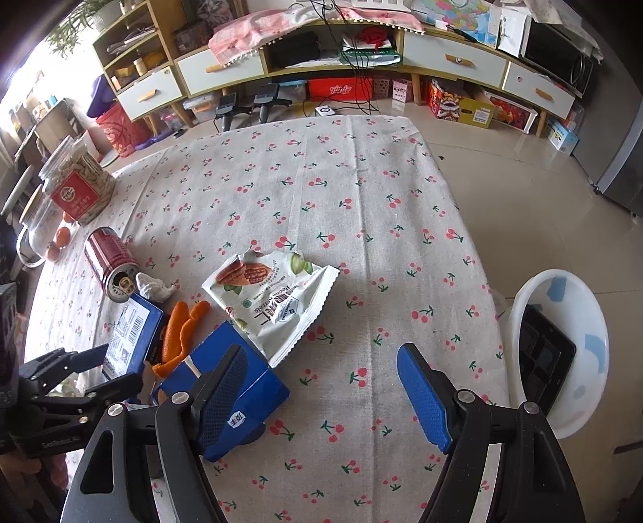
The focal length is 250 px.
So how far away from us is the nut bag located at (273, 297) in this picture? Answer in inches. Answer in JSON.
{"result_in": 7.1}
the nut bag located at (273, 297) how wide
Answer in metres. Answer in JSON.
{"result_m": 0.072}
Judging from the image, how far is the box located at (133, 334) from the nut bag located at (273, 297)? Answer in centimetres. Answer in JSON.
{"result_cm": 13.3}
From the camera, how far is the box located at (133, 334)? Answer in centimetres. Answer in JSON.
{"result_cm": 16.5}
